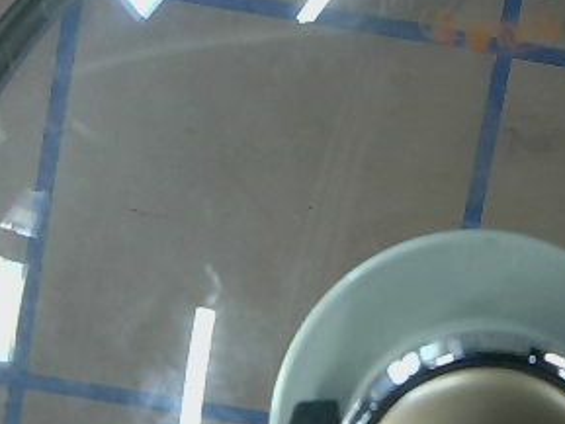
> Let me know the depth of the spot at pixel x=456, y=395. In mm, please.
Maybe 136 mm.
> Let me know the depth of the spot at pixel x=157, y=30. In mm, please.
Maybe 224 mm.
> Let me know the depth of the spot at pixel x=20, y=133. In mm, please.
Maybe 223 mm.
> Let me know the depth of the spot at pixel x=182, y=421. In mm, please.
Maybe 232 mm.
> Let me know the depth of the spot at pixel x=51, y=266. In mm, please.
Maybe 228 mm.
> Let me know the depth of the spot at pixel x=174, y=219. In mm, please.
Maybe 231 mm.
